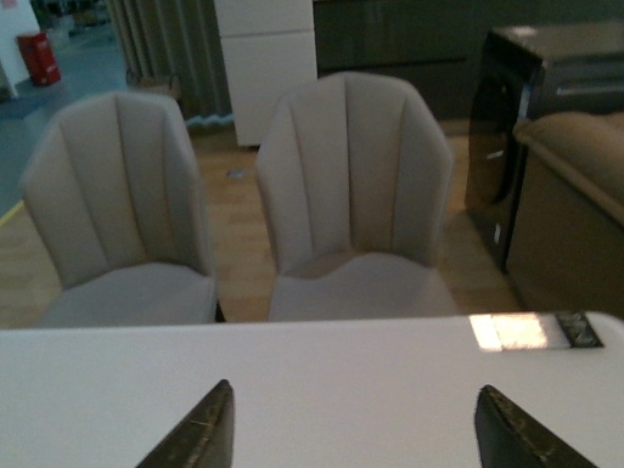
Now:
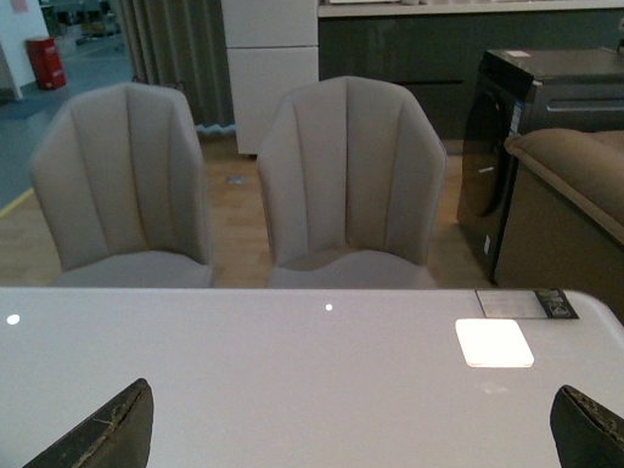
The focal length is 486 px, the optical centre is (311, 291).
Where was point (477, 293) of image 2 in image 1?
[493, 319]
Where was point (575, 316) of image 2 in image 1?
[600, 344]
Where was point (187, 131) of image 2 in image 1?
[181, 140]
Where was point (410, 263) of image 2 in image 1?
[419, 265]
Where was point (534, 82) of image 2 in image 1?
[543, 64]
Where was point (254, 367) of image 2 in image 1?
[259, 414]
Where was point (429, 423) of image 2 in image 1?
out of view
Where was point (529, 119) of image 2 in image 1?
[539, 103]
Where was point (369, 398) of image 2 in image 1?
[381, 447]
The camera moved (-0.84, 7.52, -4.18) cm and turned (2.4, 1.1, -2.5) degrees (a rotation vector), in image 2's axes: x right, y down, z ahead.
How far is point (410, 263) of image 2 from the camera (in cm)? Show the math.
In image 1: (419, 265)
Lens distortion: small
Without the rotation = (419, 265) rotated by (-2.4, -1.1, 2.5) degrees = (410, 290)
Shift in y = 290 - 263 = 27 px
Pixels from centre = 290 - 291 = -1 px
Depth = (focal length × move down - pixels from centre × move ahead) / shift = (486 × 7.52 - (-1) × (-4.18)) / 27 = (3654.72 - 4.18) / 27 = 3650.54 / 27 = 135.2 cm
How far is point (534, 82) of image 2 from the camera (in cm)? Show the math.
In image 1: (543, 64)
Lens distortion: small
Without the rotation = (543, 64) rotated by (-2.4, -1.1, 2.5) degrees = (537, 100)
Shift in y = 100 - 82 = 18 px
Pixels from centre = 100 - 291 = -191 px
Depth = (focal length × move down - pixels from centre × move ahead) / shift = (486 × 7.52 - (-191) × (-4.18)) / 18 = (3654.72 - 798.38) / 18 = 2856.34 / 18 = 158.7 cm
